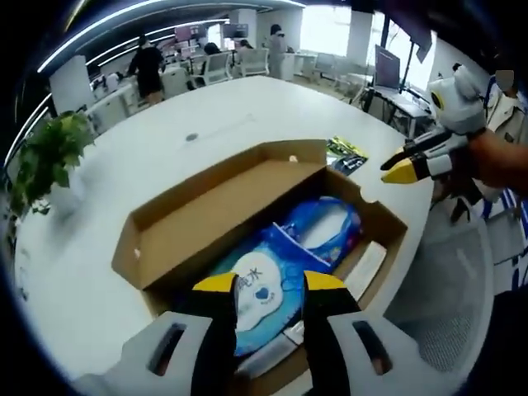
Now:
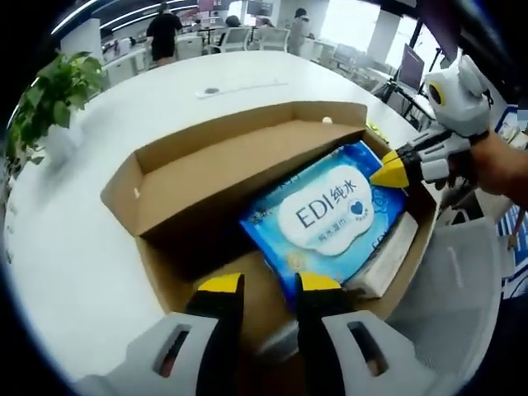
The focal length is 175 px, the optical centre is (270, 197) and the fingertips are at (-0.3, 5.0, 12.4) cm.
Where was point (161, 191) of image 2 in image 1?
[157, 249]
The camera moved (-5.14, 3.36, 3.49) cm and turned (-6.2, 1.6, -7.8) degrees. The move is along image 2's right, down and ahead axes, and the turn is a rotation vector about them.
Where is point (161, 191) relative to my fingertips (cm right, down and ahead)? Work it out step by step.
In image 1: (157, 249)
Lens distortion: too large to triangulate
Depth by eye: about 14.2 cm
Right of the camera: about -10.3 cm
Down from the camera: about -0.5 cm
Offset = (right, down, depth) - fingertips = (-10.3, -0.5, 14.2) - (-0.3, 5.0, 12.4) = (-10.0, -5.5, 1.8) cm
Would the fingertips close on that exact spot? no
